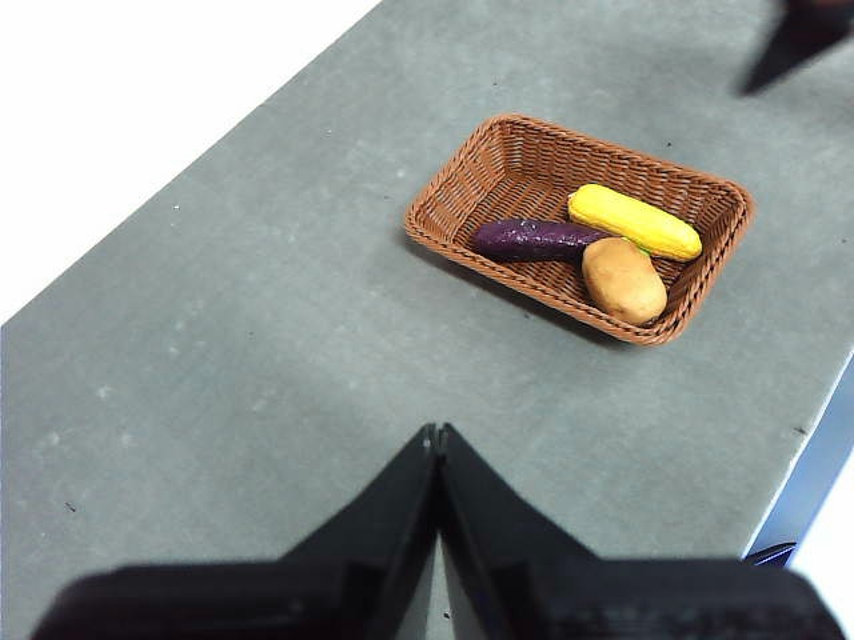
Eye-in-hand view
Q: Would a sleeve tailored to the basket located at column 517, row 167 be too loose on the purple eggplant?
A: yes
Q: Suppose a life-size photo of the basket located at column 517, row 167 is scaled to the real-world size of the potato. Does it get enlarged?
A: no
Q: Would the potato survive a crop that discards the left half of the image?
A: yes
